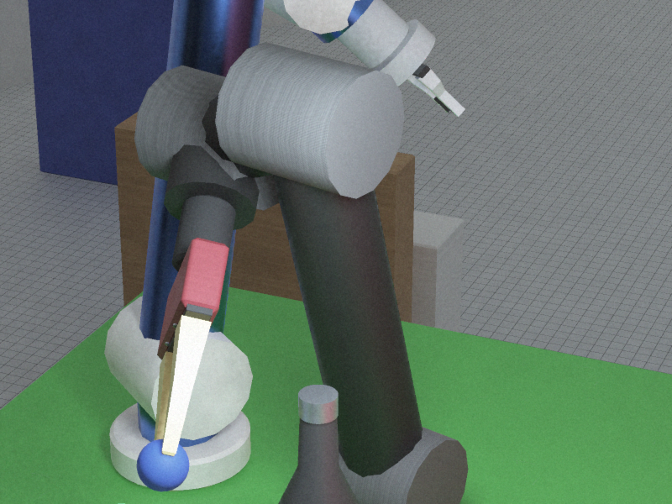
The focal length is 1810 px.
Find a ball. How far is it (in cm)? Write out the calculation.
Position in the image: (162, 467)
Edges: (137, 465), (188, 465)
Size in pixels = 188 - 137 = 51 px
Real size: about 3.8 cm
Depth = focal length * real size / size in pixels = 1810 * 3.8 / 51 = 134.9 cm
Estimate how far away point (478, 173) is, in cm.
410.3
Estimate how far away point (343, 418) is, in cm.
156.1
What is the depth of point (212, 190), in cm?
146.3
